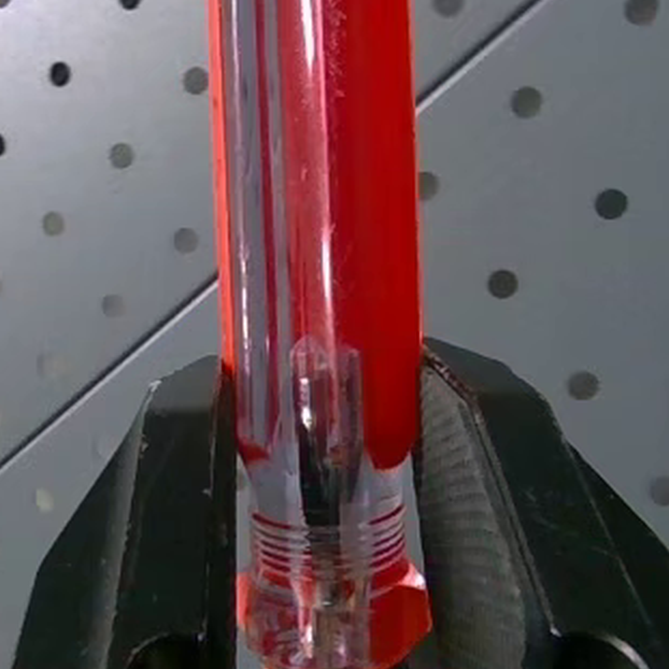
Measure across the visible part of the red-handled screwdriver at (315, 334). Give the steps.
Real size ~ 2.1 cm
Edge pixels: (224, 339), (420, 330)
Size in the image = sqrt((420 - 224)**2 + (339 - 330)**2) = 196 px
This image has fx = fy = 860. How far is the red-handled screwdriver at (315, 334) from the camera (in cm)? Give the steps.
Depth = focal length * real size / size in the image = 860 * 2.1 / 196 = 9.2 cm
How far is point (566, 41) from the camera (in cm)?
16.2
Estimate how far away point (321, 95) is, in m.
0.087
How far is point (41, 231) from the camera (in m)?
0.214
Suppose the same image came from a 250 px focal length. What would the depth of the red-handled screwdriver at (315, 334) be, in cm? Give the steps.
Depth = focal length * real size / size in the image = 250 * 2.1 / 196 = 2.7 cm
